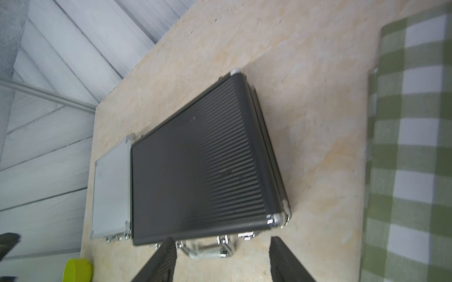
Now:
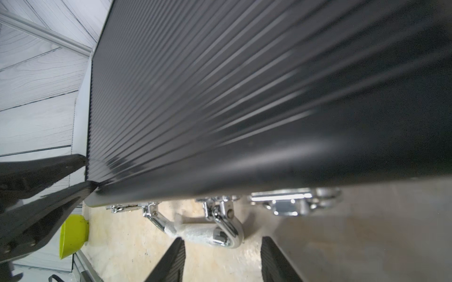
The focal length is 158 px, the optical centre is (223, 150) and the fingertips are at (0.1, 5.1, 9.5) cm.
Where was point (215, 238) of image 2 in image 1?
[221, 253]
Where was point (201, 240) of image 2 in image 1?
[213, 256]
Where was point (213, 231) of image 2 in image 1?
[219, 250]
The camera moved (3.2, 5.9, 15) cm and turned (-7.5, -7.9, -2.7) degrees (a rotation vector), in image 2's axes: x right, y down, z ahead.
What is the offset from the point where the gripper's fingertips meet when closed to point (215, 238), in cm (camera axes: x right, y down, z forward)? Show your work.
Same point in image 1: (221, 253)
Lens distortion: small
Without the rotation = (221, 253) rotated by (7.5, 7.9, 2.7) degrees = (238, 226)
Parallax in x = 238 - 215 = 23 px
Pixels from centre = 238 - 223 = 15 px
Depth = (focal length * move right - pixels from centre * move ahead) / parallax = (158 * 3.2 - 15 * 15) / 23 = (505.6 - 225) / 23 = 280.6 / 23 = 12.2 cm
Right of the camera ≈ -0.6 cm
Down from the camera ≈ 6.3 cm
Offset = (right, down, depth) - fingertips = (-0.6, 6.3, 12.2) - (0.1, 5.1, 9.5) = (-0.7, 1.2, 2.7) cm
Would closing now pinch that exact spot? no
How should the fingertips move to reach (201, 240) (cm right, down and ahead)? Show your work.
Same point in image 1: (213, 256)
Lens distortion: small
Without the rotation = (213, 256) rotated by (7.5, 7.9, 2.7) degrees = (231, 228)
Parallax in x = 231 - 201 = 30 px
Pixels from centre = 231 - 223 = 8 px
Depth = (focal length * move right - pixels from centre * move ahead) / parallax = (158 * 3.2 - 8 * 15) / 30 = (505.6 - 120) / 30 = 385.6 / 30 = 12.9 cm
Right of the camera ≈ -1.8 cm
Down from the camera ≈ 6.9 cm
Offset = (right, down, depth) - fingertips = (-1.8, 6.9, 12.9) - (0.1, 5.1, 9.5) = (-1.9, 1.8, 3.4) cm
Would closing now pinch that exact spot? no
